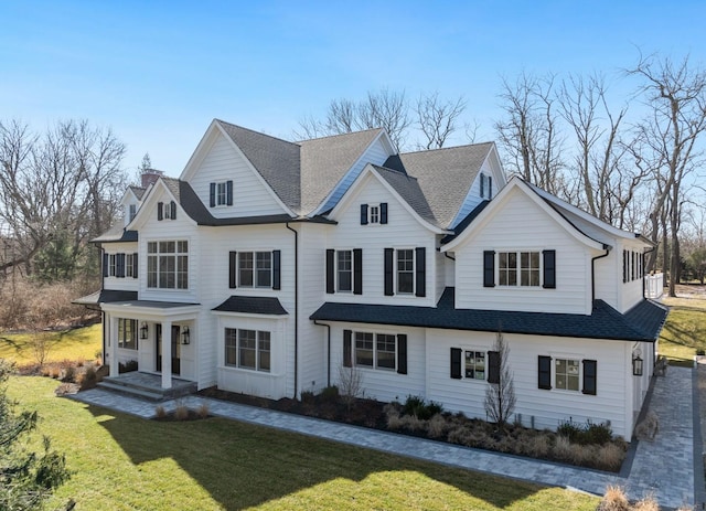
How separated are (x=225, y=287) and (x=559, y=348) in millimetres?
12548

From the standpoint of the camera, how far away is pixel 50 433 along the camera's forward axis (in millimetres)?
13500

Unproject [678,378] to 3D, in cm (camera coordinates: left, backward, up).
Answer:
(-1417, -2038, -532)

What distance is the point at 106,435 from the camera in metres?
13.3

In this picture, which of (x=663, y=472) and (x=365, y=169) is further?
(x=365, y=169)

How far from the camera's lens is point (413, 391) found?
16047mm

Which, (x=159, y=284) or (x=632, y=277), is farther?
(x=159, y=284)

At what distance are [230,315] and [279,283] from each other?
242 cm

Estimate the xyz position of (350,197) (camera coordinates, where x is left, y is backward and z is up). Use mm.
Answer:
(103, -17547, 2189)

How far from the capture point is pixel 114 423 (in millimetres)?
14578

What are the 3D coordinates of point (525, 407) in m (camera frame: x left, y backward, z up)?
(-5.14, -13.95, -4.53)

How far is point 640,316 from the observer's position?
14.9m

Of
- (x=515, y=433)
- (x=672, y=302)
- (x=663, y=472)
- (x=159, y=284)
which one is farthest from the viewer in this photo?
(x=672, y=302)

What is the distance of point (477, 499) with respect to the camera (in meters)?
9.49

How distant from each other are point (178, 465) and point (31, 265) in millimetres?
40735

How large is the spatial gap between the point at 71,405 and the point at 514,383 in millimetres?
15204

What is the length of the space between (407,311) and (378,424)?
12.5ft

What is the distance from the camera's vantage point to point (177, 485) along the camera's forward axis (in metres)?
10.1

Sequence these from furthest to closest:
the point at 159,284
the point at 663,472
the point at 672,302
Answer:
the point at 672,302, the point at 159,284, the point at 663,472

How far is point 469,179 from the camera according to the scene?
18.7 metres

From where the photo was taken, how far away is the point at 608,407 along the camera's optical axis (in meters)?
12.8

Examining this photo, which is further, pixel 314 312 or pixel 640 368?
pixel 314 312

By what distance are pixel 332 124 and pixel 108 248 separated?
81.3 ft
